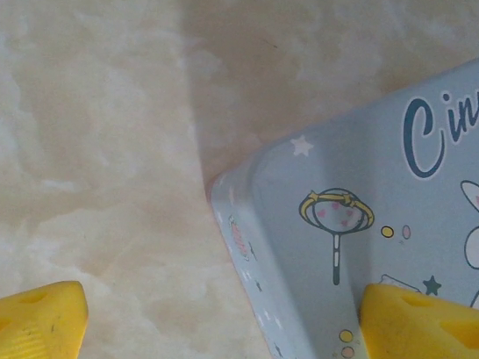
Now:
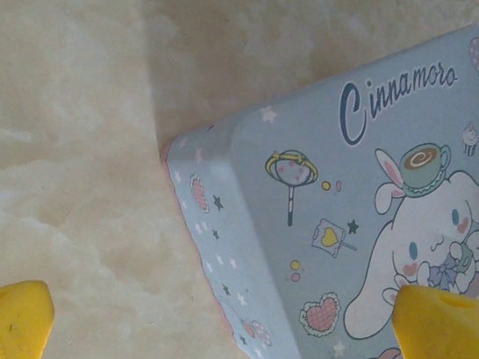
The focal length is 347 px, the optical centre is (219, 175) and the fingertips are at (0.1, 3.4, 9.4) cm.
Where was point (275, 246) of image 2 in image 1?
[316, 312]
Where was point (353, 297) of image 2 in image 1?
out of view
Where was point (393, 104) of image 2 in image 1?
out of view
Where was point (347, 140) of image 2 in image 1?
[417, 172]
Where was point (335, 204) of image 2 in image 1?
[403, 255]
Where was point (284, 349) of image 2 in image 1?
out of view
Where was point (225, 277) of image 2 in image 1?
[275, 337]
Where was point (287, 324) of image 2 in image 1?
out of view
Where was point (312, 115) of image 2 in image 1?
[363, 143]
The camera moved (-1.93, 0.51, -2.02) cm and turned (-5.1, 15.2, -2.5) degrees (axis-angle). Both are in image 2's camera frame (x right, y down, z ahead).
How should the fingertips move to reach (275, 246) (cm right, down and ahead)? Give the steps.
Match in image 1: (316, 312)
Lens distortion: small
Corrected for the turn = (316, 312) rotated by (5.1, -15.2, 2.5) degrees = (215, 275)
Parallax in x = 215 - 275 = -60 px
Pixels from centre = 215 - 219 = -4 px
Depth = (focal length · move right - pixels from centre · move ahead) / parallax = (347 · (-1.93) - (-4) · (-2.02)) / (-60) = (-669.71 - 8.08) / (-60) = -677.79 / (-60) = 11.3 cm
Right of the camera = (x - centre x) · depth / focal length = (275 - 219) · 11.3 / 347 = 1.8 cm
Down from the camera = (y - centre y) · depth / focal length = (246 - 175) · 11.3 / 347 = 2.3 cm
From the fingertips = (right, down, depth) - fingertips = (1.8, 2.3, 11.3) - (0.1, 3.4, 9.4) = (1.7, -1.1, 1.9) cm
Is that point where the fingertips would close? no
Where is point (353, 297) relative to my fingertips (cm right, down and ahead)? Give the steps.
Match in image 1: out of view, so can't triangulate
Depth by eye ≈ 13.4 cm
Right of the camera = (x - centre x) · depth / focal length = (353 - 219) · 13.4 / 347 = 5.2 cm
Down from the camera = (y - centre y) · depth / focal length = (297 - 175) · 13.4 / 347 = 4.7 cm
From the fingertips = (right, down, depth) - fingertips = (5.2, 4.7, 13.4) - (0.1, 3.4, 9.4) = (5.1, 1.3, 4.0) cm
Is that point where the fingertips would close? no
